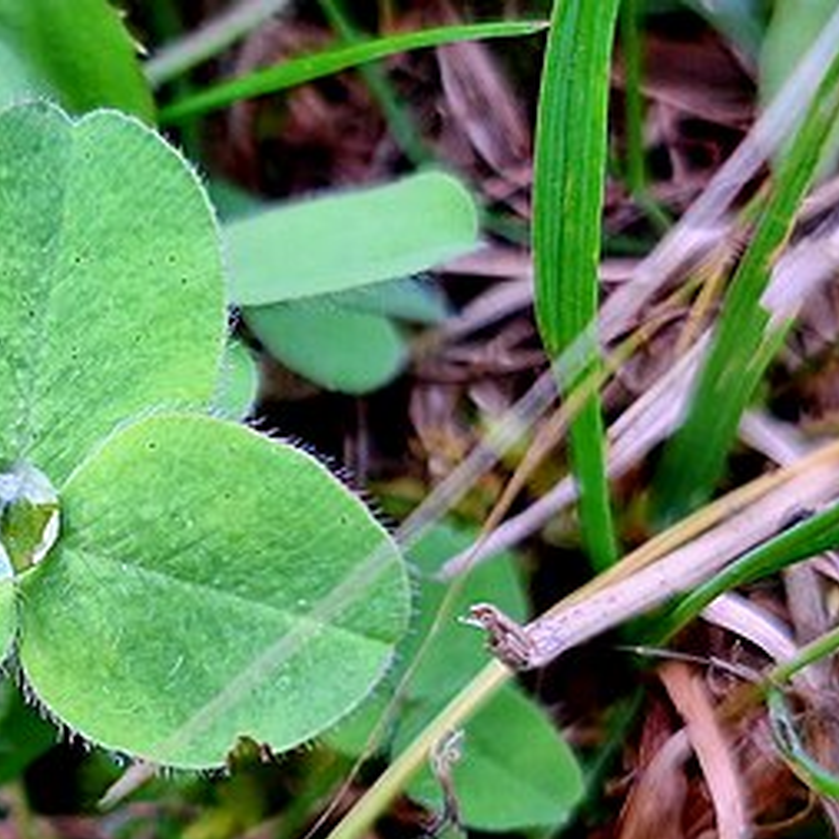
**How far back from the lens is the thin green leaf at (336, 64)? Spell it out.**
Eleven centimetres

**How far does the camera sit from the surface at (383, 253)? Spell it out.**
Eleven centimetres

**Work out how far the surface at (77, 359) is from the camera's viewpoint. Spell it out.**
Ten centimetres

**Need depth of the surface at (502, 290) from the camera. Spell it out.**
Twelve centimetres

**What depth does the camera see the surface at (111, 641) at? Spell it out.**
Ten centimetres

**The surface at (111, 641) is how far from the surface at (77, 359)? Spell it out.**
One centimetre

